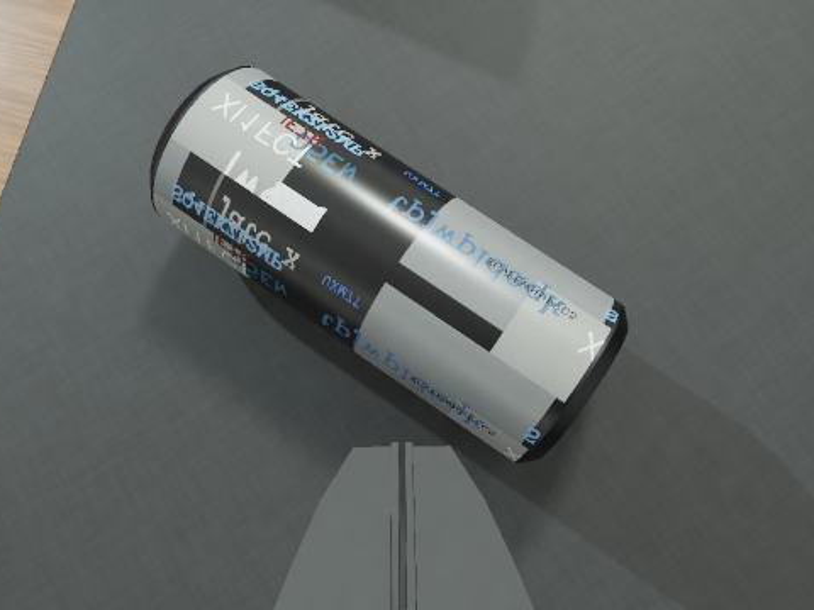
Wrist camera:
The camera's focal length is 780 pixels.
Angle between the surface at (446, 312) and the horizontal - 15 deg
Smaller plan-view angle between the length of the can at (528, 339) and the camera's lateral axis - 35 deg
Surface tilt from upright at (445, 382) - 37 deg
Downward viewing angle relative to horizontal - 78 deg
